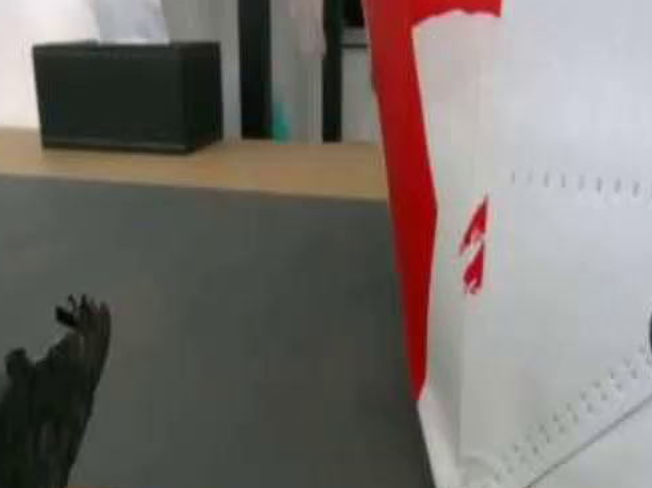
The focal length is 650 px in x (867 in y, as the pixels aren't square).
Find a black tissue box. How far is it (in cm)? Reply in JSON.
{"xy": [148, 97], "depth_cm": 78.0}
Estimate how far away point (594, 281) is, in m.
0.215
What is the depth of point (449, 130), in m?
0.222
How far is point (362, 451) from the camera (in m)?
0.307
